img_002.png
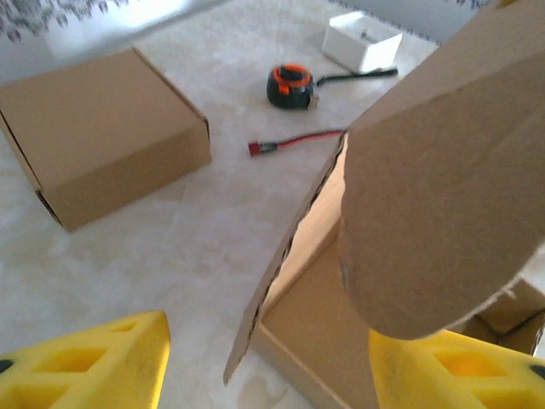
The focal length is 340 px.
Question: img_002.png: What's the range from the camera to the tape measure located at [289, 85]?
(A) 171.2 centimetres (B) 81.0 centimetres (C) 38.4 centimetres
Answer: C

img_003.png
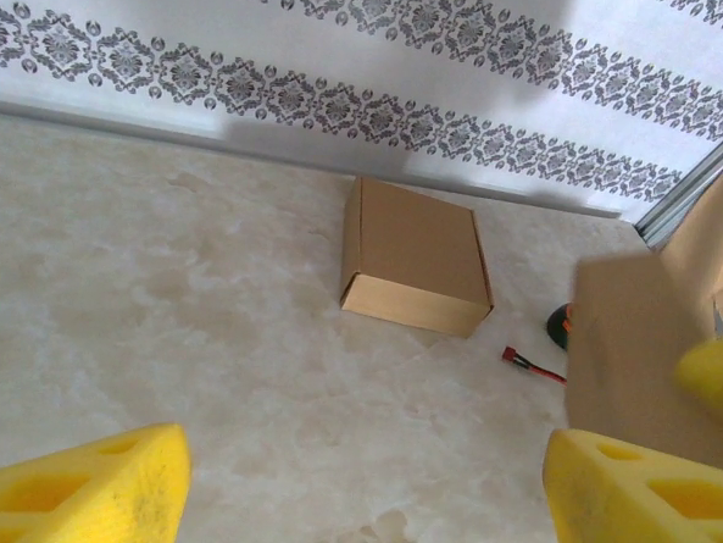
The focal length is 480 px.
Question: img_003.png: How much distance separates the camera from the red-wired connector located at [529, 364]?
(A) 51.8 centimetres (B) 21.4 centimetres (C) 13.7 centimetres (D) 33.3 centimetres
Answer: A

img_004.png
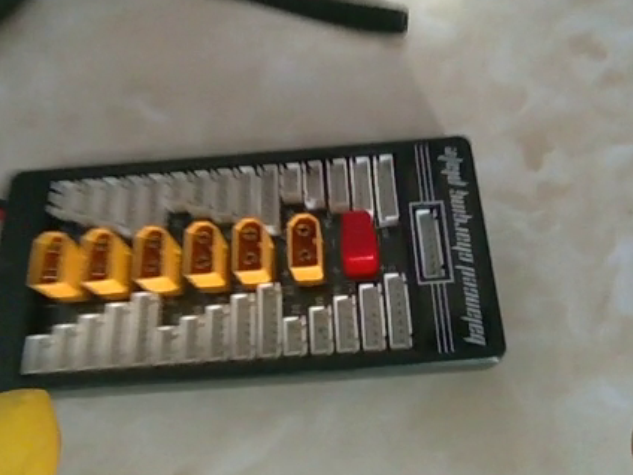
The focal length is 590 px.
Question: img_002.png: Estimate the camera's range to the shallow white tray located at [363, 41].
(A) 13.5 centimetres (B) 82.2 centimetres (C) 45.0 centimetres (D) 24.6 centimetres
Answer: C

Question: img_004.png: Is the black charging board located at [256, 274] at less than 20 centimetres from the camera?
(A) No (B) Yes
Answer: B

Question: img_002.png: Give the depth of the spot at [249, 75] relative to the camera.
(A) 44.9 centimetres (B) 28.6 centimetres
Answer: A

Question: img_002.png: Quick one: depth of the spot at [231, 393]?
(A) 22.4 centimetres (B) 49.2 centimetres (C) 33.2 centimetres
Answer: A

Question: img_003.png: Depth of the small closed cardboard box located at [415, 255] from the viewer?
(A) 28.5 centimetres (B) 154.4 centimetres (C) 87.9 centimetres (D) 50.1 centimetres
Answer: D

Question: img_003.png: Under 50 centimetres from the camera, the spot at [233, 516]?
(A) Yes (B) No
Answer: A

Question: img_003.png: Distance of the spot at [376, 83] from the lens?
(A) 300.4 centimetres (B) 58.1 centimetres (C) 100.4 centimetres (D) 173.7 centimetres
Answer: B

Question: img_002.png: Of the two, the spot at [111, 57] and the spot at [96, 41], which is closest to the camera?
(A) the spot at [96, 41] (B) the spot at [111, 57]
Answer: B

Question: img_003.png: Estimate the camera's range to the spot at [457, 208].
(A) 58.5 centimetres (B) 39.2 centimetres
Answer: A

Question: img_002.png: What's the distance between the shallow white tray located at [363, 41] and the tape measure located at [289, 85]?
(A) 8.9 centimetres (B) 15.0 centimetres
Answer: B

